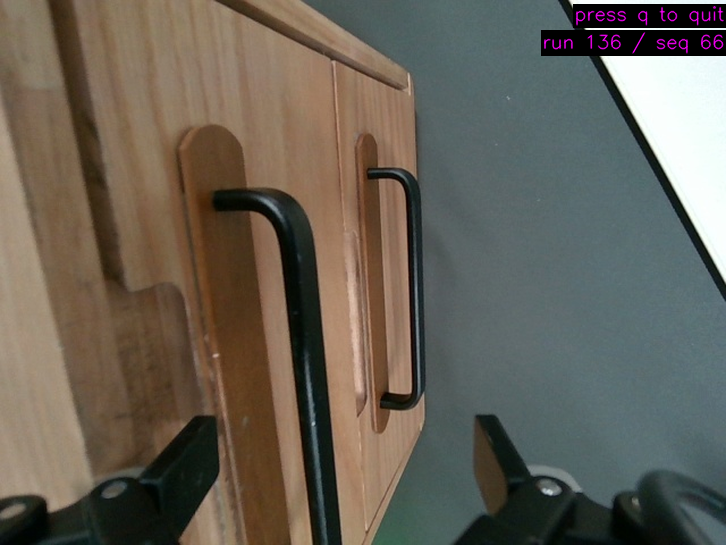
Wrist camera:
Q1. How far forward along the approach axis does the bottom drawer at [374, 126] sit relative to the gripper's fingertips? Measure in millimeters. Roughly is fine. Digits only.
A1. 163

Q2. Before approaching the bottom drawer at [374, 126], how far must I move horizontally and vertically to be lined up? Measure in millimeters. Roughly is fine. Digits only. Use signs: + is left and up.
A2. -13, +134

